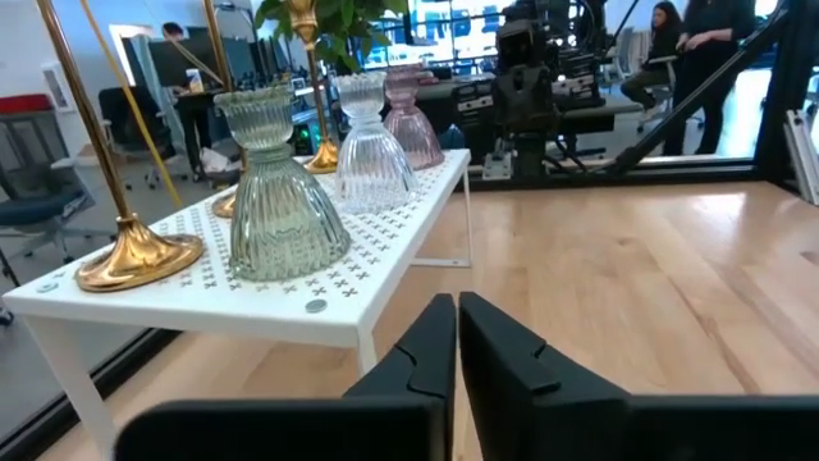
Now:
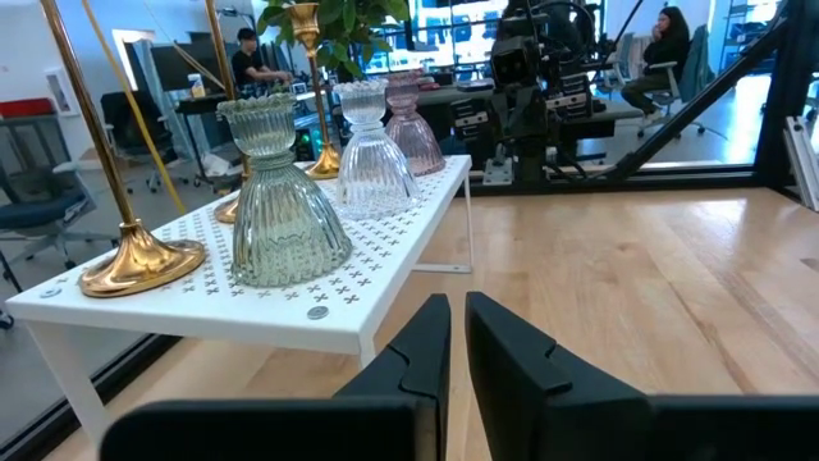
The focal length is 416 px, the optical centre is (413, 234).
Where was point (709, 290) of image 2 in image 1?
[709, 284]
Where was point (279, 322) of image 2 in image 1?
[277, 315]
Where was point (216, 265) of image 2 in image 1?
[214, 259]
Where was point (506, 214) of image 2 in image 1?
[505, 209]
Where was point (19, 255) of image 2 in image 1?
[18, 252]
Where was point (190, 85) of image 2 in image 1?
[188, 80]
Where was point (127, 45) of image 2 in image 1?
[124, 40]
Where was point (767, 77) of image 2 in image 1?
[767, 71]
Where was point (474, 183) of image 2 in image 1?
[473, 178]
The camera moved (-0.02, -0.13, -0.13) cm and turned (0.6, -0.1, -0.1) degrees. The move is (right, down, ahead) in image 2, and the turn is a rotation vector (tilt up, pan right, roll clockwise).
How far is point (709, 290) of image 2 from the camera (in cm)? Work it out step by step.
Same point in image 1: (709, 284)
Lens distortion: small
With the camera's turn undone = (709, 284) rotated by (-0.6, 0.1, 0.1) degrees = (710, 289)
Parallax in x = 710 - 709 = 1 px, too small to triangulate
Depth by eye ≈ 40.4 cm
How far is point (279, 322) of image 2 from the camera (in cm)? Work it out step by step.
Same point in image 1: (277, 315)
Lens distortion: small
With the camera's turn undone = (277, 315) rotated by (-0.6, 0.1, 0.1) degrees = (277, 319)
Parallax in y = 319 - 322 = -3 px, too small to triangulate
Depth by eye ≈ 18.2 cm
